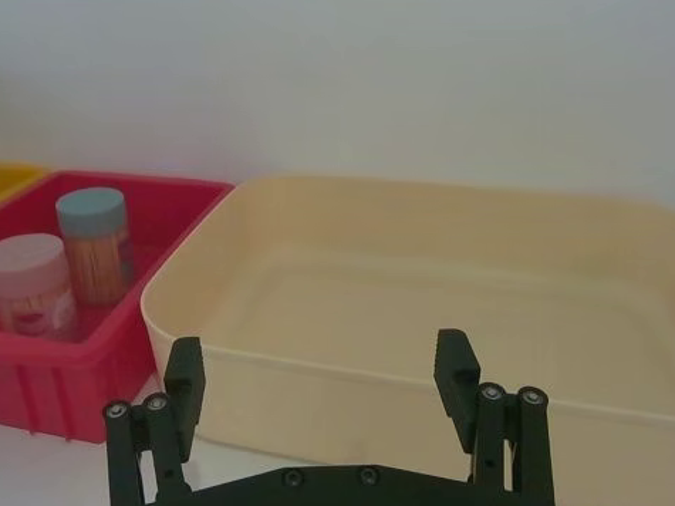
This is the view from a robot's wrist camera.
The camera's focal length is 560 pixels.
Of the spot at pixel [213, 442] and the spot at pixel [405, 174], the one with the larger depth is the spot at pixel [405, 174].
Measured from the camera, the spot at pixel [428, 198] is 474 mm away.
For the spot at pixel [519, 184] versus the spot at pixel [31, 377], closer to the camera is the spot at pixel [31, 377].
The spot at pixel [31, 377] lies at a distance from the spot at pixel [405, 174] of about 319 mm.
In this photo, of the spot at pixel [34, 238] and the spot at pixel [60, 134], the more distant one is the spot at pixel [60, 134].
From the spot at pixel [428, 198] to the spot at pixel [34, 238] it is 301 mm.
